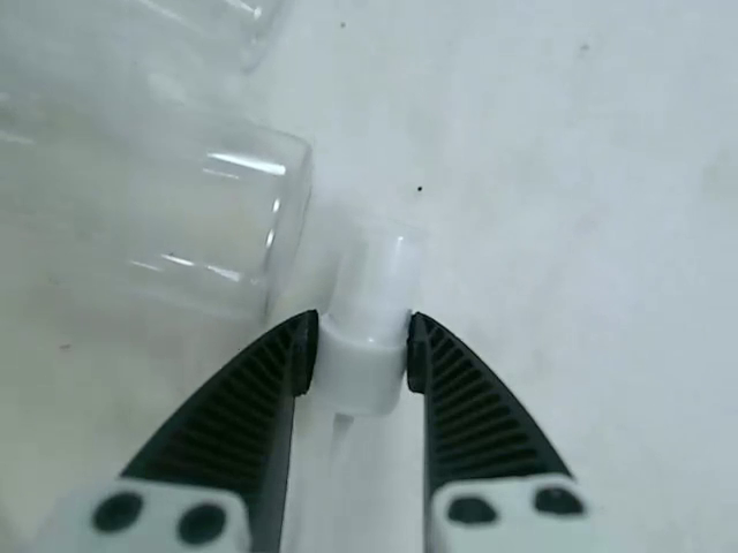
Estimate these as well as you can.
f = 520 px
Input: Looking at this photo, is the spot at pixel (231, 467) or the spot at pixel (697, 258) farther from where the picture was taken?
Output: The spot at pixel (697, 258)
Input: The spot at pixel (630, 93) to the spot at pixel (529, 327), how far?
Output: About 7.1 cm
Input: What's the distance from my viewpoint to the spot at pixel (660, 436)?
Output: About 15.5 cm
